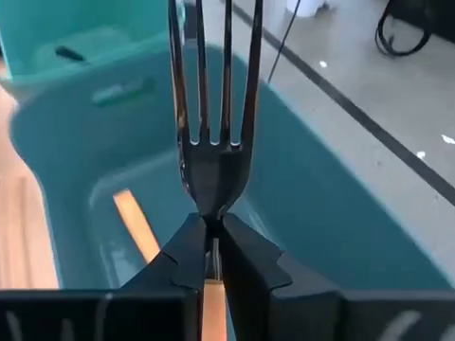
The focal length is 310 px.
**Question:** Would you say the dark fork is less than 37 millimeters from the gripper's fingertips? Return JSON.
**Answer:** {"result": true}

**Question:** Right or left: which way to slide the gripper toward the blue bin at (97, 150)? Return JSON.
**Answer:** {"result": "left"}

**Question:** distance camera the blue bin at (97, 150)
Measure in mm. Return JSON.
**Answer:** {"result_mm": 293}

